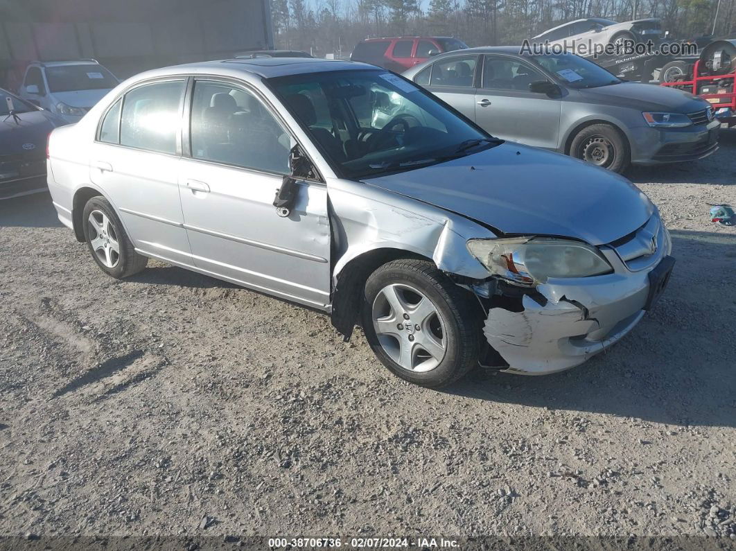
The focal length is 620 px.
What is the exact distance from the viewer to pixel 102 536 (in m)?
2.50

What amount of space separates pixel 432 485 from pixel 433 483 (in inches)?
0.6

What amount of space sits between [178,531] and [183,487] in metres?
0.27

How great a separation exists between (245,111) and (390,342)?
173 cm

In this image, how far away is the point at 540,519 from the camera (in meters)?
2.45

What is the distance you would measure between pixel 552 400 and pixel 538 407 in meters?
0.11

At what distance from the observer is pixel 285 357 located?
3.80 metres

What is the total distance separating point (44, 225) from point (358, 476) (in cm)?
587

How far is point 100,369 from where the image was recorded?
3.78 m

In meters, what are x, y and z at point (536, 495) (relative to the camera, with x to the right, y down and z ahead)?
(0.70, 0.91, 2.57)

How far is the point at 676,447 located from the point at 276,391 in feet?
6.62

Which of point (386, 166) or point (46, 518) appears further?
point (386, 166)

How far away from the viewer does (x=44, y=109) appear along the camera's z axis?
8.83 metres

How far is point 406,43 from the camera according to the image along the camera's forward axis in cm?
1792

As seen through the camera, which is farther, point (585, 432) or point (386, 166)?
point (386, 166)

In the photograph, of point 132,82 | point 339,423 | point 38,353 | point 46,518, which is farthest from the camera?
point 132,82

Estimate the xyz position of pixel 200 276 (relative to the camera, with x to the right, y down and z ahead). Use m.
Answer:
(-1.42, 0.01, 5.27)

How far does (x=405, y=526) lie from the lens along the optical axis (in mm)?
2465

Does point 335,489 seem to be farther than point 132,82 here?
No

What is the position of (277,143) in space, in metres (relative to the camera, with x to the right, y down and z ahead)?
(-0.55, -0.80, 3.74)

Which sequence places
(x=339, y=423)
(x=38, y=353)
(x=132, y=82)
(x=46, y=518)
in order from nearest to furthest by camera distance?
(x=46, y=518) → (x=339, y=423) → (x=38, y=353) → (x=132, y=82)

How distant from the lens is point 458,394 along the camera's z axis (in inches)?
131

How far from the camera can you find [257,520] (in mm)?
2537
